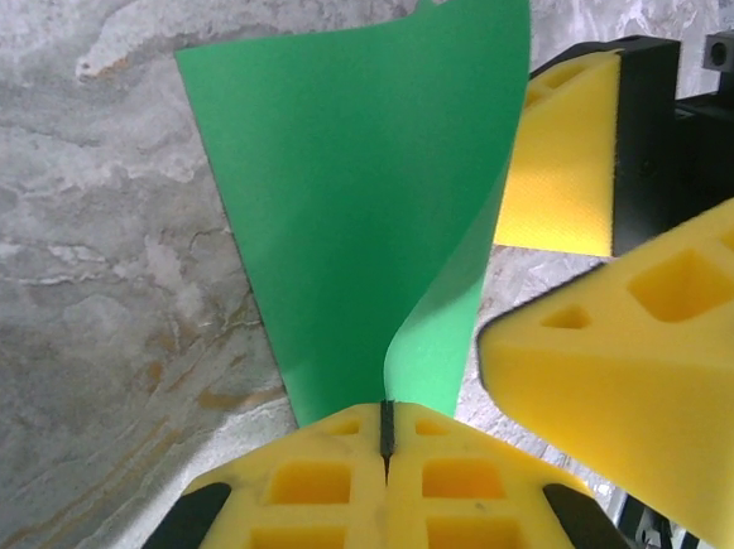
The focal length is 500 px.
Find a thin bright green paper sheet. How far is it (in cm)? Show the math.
Position in the image: (360, 144)
Opposite edges: (356, 30), (461, 378)
Size in pixels = sqrt((461 - 356)^2 + (378 - 30)^2) = 363 px
Actual size: about 8.7 cm
Distance = focal length * actual size / size in pixels = 500 * 8.7 / 363 = 12.0 cm
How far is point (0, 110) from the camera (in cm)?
7.0
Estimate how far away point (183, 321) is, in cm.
9.1
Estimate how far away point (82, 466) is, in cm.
8.0
